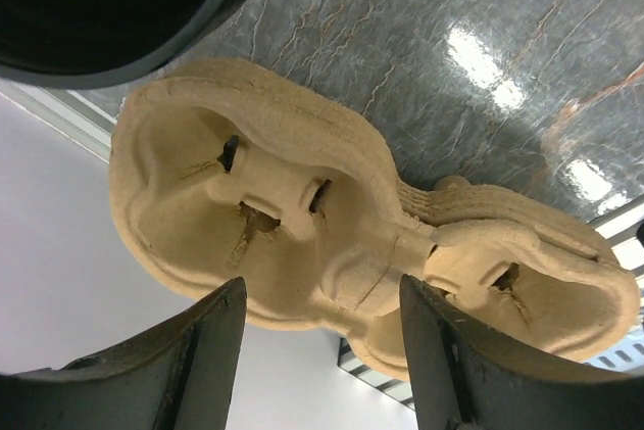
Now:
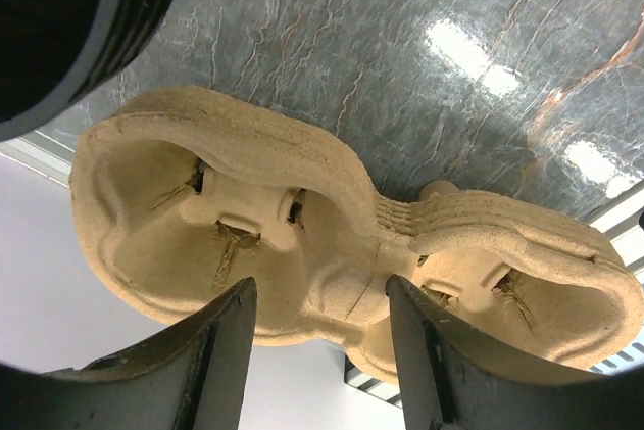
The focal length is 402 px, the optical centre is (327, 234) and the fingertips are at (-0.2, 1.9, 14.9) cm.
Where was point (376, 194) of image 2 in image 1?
[398, 180]
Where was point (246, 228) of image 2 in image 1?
[267, 212]
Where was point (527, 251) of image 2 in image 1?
[541, 248]
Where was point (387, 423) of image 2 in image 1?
[375, 410]
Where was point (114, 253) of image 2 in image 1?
[140, 216]
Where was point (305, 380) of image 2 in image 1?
[301, 361]
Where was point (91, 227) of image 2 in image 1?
[123, 185]
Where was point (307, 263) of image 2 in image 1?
[324, 250]
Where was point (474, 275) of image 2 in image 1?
[473, 273]
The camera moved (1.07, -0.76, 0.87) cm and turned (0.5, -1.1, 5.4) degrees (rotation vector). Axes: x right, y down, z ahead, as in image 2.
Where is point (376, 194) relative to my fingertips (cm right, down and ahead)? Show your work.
Same point in image 1: (398, 180)
Lens distortion: small
With the camera's turn undone = (398, 180) rotated by (-0.5, 1.1, -5.4) degrees = (401, 177)
Disparity in x = 401 − 376 = 25 px
Pixels from centre = 401 − 327 = 74 px
Depth = (focal length × move right − pixels from centre × move ahead) / disparity = (402 × 1.07 − 74 × 0.87) / 25 = (430.14 − 64.38) / 25 = 365.76 / 25 = 14.6 cm
Right of the camera = (x − centre x) × depth / focal length = (376 − 327) × 14.6 / 402 = 1.8 cm
Down from the camera = (y − centre y) × depth / focal length = (194 − 234) × 14.6 / 402 = -1.5 cm
From the fingertips = (right, down, depth) − fingertips = (1.8, -1.5, 14.6) − (-0.2, 1.9, 14.9) = (2.0, -3.4, -0.3) cm
Would the fingertips close on that exact spot? no
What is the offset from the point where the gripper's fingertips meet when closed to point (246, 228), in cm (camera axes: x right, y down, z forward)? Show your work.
Same point in image 1: (267, 212)
Lens distortion: small
With the camera's turn undone = (267, 212) rotated by (-0.5, 1.1, -5.4) degrees = (273, 221)
Disparity in x = 273 − 246 = 27 px
Pixels from centre = 273 − 327 = -54 px
Depth = (focal length × move right − pixels from centre × move ahead) / disparity = (402 × 1.07 − (-54) × 0.87) / 27 = (430.14 − (-46.98)) / 27 = 477.12 / 27 = 17.7 cm
Right of the camera = (x − centre x) × depth / focal length = (246 − 327) × 17.7 / 402 = -3.6 cm
Down from the camera = (y − centre y) × depth / focal length = (228 − 234) × 17.7 / 402 = -0.3 cm
From the fingertips = (right, down, depth) − fingertips = (-3.6, -0.3, 17.7) − (-0.2, 1.9, 14.9) = (-3.4, -2.2, 2.8) cm
Would the fingertips close on that exact spot? no
